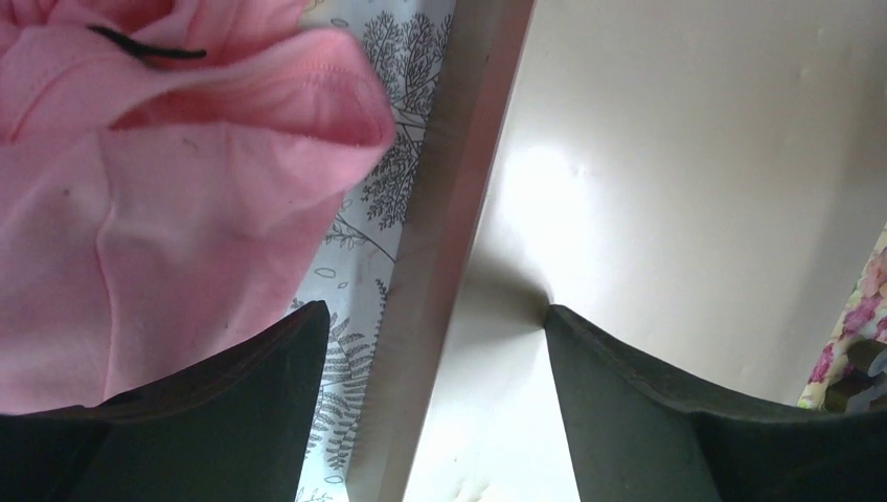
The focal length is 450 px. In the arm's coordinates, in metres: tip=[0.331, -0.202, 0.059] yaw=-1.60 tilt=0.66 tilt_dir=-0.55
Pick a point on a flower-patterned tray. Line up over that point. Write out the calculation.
Flower-patterned tray: pixel (863, 318)
Spot straight below the gripper: (439, 312)
Offset right in the image ≈ 0.352 m
Offset up in the image ≈ -0.080 m
Image right, in the arm's axes = (cos(yaw), sin(yaw)) = (cos(-1.60), sin(-1.60)) = (-0.029, -1.000)
Image up, in the arm's axes = (-sin(yaw), cos(yaw)) = (1.000, -0.029)
Move = offset right × image right + offset up × image up = 0.352 × (-0.029, -1.000) + (-0.080) × (1.000, -0.029) = (-0.090, -0.350) m
New position = tip + move = (0.331, -0.202) + (-0.090, -0.350) = (0.241, -0.552) m
Distance to move = √((-0.090)² + (-0.350)²) = 0.361 m
Already lined up (within 0.02 m)? 0.361 ≥ 0.02, so no
